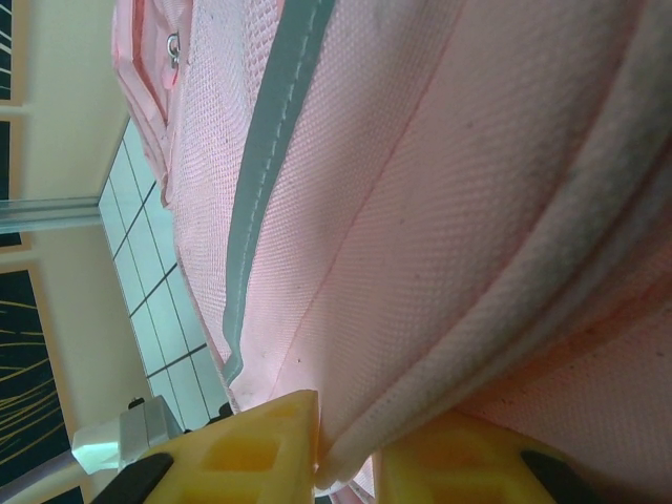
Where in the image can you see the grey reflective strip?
[268,158]

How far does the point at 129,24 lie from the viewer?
254 mm

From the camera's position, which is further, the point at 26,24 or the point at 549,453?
the point at 26,24

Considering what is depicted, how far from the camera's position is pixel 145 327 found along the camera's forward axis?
0.61 meters

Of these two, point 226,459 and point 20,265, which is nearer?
point 226,459

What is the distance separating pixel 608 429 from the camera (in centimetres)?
6.5

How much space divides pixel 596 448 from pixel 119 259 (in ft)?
2.29

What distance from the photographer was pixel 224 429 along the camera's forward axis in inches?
2.79

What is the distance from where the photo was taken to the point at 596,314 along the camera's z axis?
6.2 cm

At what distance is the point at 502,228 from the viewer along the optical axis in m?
0.06

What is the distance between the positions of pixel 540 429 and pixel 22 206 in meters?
0.82

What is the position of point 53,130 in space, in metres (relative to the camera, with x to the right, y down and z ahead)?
(-0.371, -0.165, 0.539)

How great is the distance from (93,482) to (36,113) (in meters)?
0.53

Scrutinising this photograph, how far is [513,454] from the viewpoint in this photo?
6.2 cm

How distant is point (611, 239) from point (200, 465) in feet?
0.22

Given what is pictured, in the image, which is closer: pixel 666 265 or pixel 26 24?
pixel 666 265

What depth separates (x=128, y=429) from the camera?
0.21 metres

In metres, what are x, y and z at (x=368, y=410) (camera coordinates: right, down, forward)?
(0.006, 0.027, 0.072)
